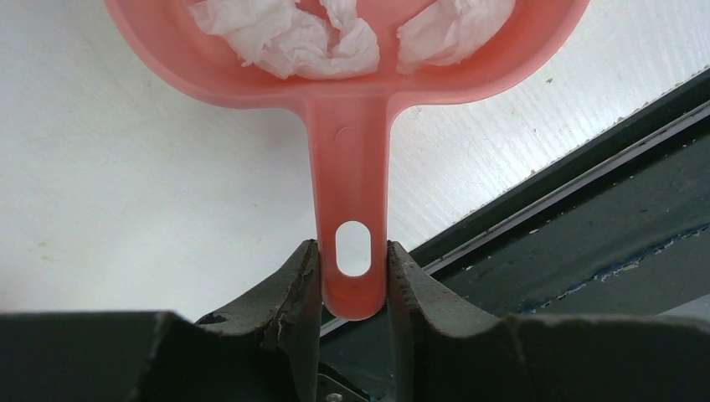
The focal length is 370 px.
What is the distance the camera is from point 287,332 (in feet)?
0.219

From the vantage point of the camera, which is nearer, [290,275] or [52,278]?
[290,275]

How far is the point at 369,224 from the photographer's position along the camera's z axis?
0.127 m

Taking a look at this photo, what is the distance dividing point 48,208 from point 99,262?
42 mm

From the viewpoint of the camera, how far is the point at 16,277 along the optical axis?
0.730ft

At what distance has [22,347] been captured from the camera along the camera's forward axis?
0.032 metres

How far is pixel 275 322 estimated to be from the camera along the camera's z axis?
6.8 cm

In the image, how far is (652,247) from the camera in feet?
0.726

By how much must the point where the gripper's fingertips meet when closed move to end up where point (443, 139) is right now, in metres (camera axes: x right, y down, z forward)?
(0.042, -0.050, 0.027)

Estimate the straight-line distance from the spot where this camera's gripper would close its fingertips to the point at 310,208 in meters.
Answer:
0.057

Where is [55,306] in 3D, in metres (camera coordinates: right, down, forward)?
(-0.203, 0.068, 0.239)

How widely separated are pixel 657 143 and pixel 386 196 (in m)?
0.166

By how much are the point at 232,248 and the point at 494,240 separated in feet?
0.515

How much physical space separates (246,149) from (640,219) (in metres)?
0.225

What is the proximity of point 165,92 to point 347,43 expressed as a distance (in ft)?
0.309

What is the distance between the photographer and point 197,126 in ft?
0.557

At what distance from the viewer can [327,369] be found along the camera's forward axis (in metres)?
0.287

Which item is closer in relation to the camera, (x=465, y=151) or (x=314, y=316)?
(x=314, y=316)

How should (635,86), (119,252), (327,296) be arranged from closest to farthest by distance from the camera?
(327,296), (635,86), (119,252)

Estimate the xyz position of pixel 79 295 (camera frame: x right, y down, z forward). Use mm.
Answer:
(-182, 59, 233)

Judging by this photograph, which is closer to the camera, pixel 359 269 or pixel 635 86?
pixel 359 269

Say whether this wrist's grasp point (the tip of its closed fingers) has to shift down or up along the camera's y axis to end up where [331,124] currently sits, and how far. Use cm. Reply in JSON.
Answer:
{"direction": "up", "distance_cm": 4.3}

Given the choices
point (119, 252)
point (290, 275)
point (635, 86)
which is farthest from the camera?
point (119, 252)

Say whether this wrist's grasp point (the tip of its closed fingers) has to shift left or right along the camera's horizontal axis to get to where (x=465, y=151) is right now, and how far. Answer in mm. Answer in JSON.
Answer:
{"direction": "right", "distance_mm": 53}

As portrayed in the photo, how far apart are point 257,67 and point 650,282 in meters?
0.272

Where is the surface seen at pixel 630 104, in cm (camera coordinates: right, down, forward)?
(12.7, -4.7, 16.8)

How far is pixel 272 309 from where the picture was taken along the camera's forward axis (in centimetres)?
7.8
